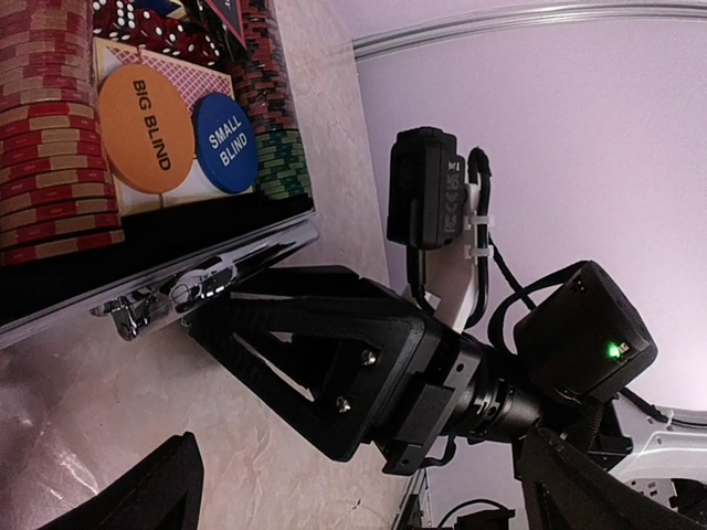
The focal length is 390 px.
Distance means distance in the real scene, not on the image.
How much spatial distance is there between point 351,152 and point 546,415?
1.244 feet

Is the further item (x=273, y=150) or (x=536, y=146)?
(x=536, y=146)

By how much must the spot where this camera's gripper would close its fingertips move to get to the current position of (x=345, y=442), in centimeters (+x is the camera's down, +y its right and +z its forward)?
(1.8, -0.5, 4.7)

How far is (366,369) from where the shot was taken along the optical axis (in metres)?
0.139

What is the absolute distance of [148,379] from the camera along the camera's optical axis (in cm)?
13.6

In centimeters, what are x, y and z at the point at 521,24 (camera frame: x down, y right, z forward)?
(-43.1, 29.9, 56.2)

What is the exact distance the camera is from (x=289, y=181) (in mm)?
196

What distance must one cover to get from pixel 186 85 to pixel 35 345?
0.382 ft

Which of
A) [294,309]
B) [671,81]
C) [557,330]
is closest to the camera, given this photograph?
[294,309]

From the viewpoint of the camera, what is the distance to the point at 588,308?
0.166 metres

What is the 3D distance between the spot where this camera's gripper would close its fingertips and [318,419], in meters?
0.051

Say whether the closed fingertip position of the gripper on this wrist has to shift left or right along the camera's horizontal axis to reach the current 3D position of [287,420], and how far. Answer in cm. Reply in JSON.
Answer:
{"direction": "left", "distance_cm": 2.7}

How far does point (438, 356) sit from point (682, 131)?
682 mm

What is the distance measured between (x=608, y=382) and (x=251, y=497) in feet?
0.641

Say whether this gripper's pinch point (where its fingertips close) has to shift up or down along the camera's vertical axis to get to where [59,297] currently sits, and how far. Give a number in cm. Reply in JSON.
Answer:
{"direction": "up", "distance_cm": 4.3}

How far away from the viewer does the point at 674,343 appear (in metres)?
0.487

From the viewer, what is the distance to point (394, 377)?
13.8 cm

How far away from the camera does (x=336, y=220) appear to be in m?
0.384

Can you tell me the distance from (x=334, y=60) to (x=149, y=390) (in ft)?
1.511

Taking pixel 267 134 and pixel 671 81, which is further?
pixel 671 81

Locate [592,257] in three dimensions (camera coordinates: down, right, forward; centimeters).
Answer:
(-1.2, 37.4, 53.7)

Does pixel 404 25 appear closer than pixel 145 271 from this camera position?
No

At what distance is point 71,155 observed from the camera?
0.236 ft

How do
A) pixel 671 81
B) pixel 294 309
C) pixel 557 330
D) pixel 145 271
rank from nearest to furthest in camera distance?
pixel 145 271 < pixel 294 309 < pixel 557 330 < pixel 671 81

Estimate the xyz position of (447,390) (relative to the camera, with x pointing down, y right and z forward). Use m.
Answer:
(0.047, 0.036, 0.141)

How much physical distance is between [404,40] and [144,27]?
60.3 centimetres

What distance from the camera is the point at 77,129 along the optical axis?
0.242ft
